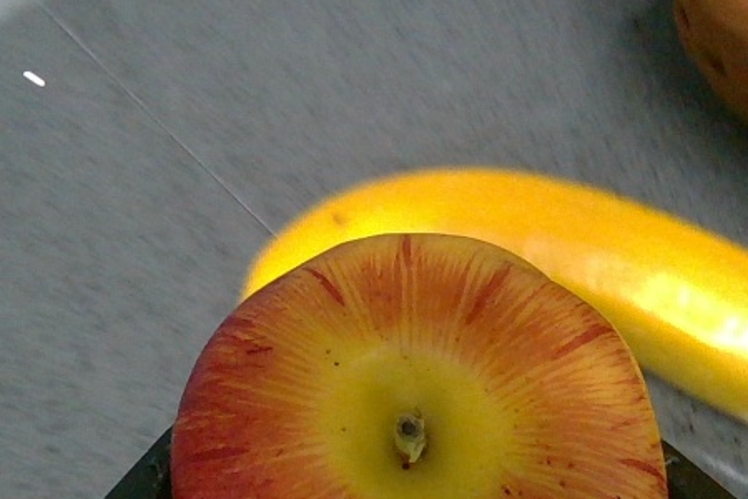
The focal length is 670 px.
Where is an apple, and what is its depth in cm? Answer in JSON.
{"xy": [421, 473], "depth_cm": 7.2}
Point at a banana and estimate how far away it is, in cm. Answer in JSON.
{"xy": [727, 325], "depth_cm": 15.9}
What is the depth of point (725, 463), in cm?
17.8
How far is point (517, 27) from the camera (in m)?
0.27
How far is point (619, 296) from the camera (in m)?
0.17
